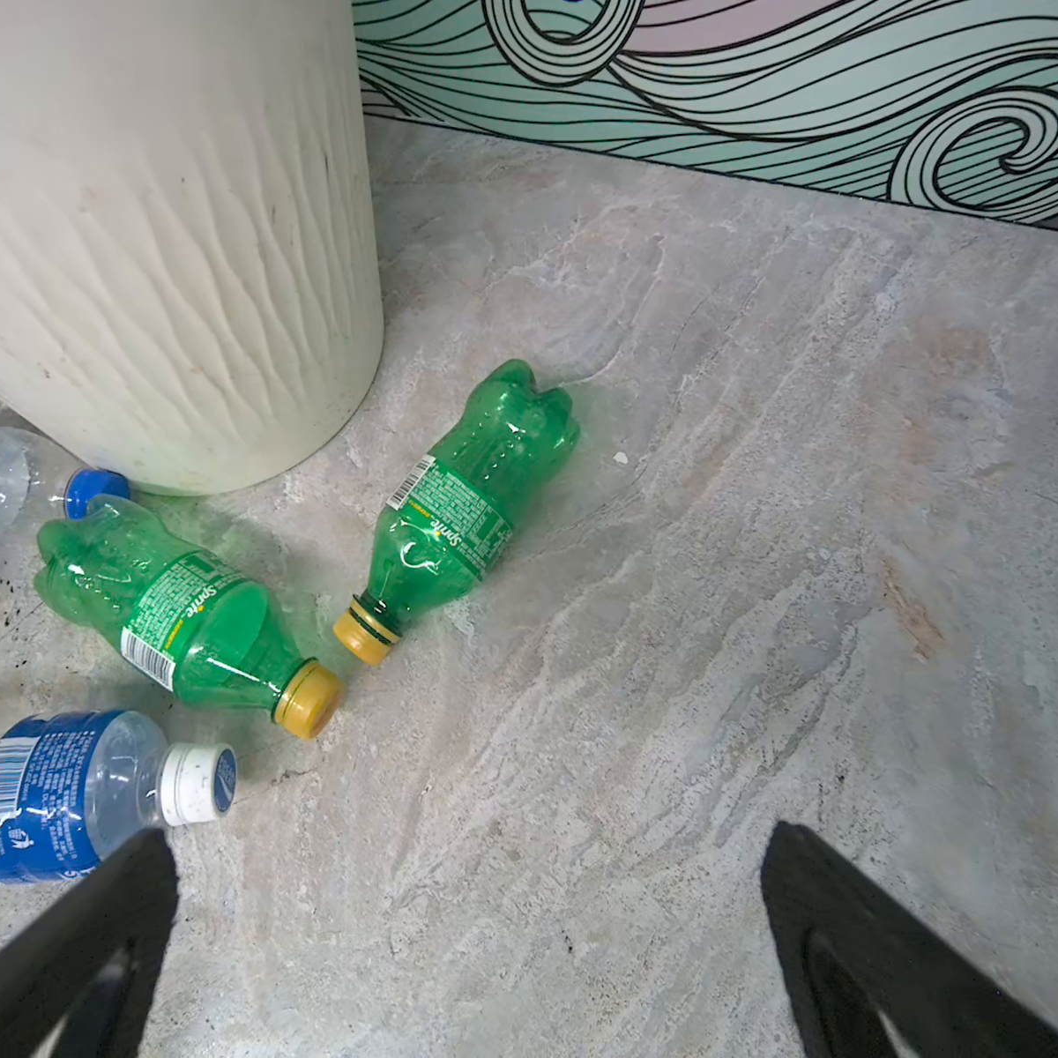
**Question:** If the green bottle located at (457, 504) marks the destination, how far should the yellow cap located at (310, 699) travel left/right, up/down and forward/back as the camera sees it?
1: right: 64 millimetres, up: 81 millimetres, forward: 20 millimetres 2: left: 64 millimetres, down: 81 millimetres, forward: 20 millimetres 3: left: 64 millimetres, up: 81 millimetres, forward: 20 millimetres 4: right: 64 millimetres, down: 81 millimetres, forward: 20 millimetres
**Answer:** 1

**Question:** Would the green bottle be too wide for fingers opened to 33 millimetres?
1: No 2: Yes
**Answer:** 2

